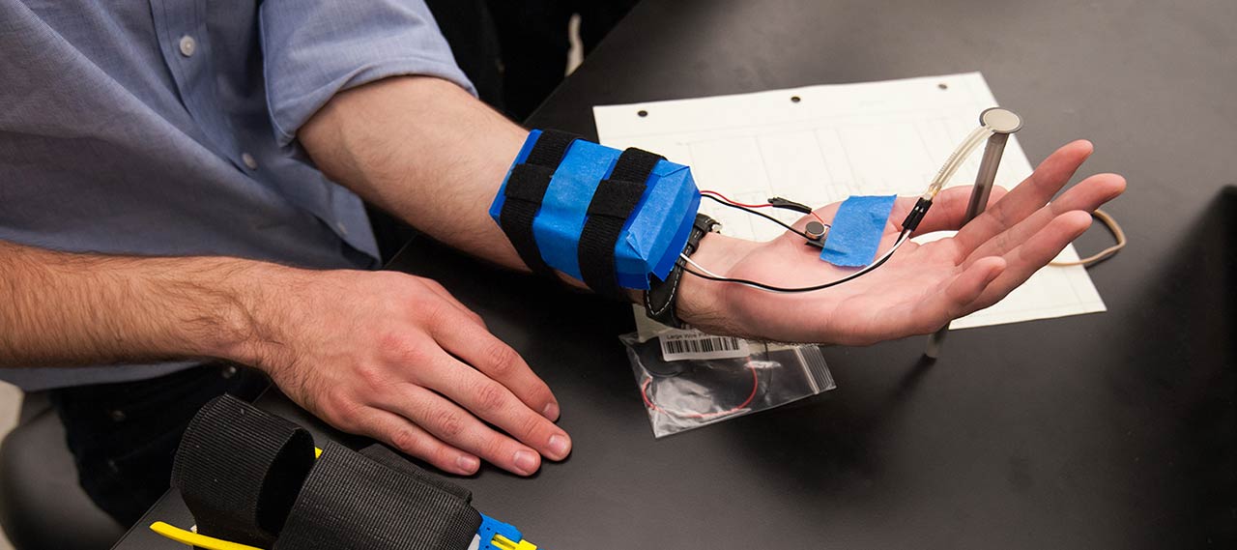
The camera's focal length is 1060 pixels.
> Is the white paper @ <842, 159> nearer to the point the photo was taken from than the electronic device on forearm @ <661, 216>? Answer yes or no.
no
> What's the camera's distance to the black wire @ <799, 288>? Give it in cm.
about 50.5 centimeters
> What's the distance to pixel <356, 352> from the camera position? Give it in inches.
about 19.9 inches
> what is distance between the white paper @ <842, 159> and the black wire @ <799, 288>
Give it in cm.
about 15.0 centimeters
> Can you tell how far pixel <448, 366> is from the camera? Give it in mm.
about 500 millimeters
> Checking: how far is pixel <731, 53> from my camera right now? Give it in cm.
about 69.4 centimeters
